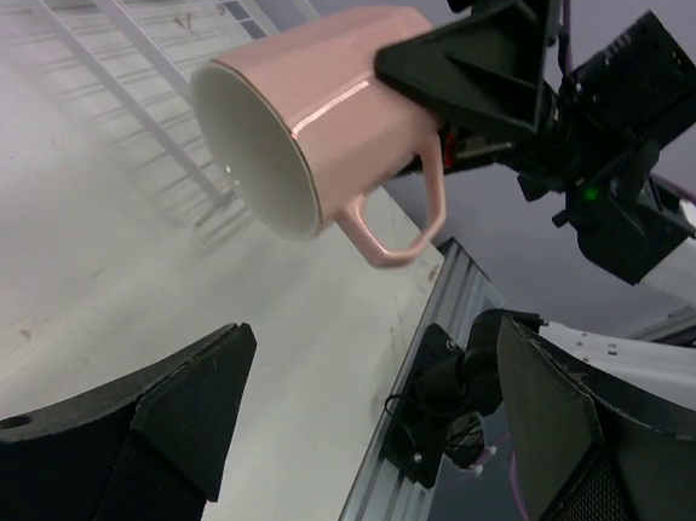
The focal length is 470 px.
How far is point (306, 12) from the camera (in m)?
0.538
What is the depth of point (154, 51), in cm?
33.7
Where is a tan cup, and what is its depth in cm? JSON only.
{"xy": [299, 122], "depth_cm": 17.1}
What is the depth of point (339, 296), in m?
0.522
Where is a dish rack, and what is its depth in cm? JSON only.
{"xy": [136, 35], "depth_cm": 33.4}
